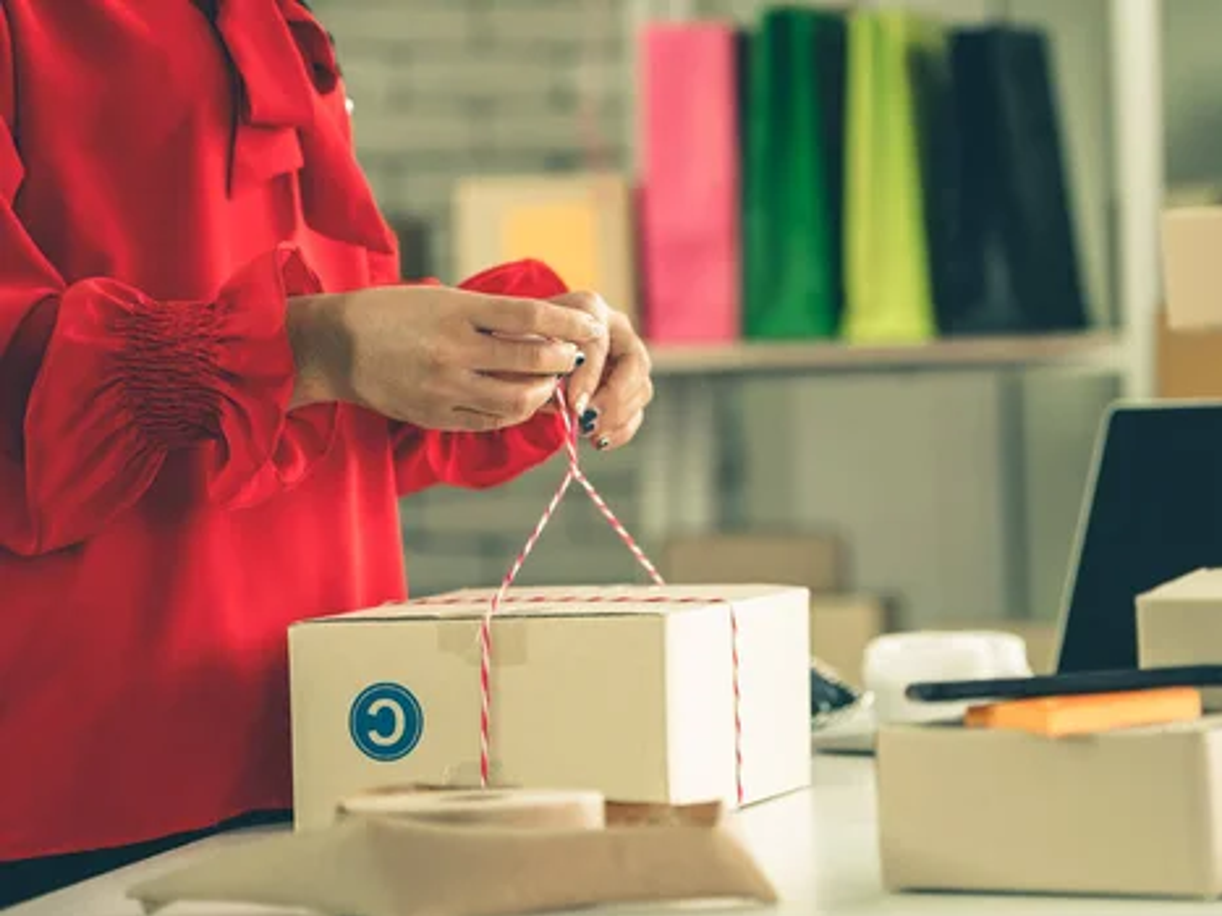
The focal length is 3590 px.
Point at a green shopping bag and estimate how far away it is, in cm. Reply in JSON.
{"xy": [885, 181], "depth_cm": 343.7}
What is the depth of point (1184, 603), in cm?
169.8
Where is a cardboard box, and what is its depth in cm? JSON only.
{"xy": [561, 692], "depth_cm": 175.3}
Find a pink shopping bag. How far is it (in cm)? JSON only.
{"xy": [692, 184], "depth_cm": 350.4}
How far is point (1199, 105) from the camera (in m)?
3.653
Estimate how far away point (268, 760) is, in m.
1.930
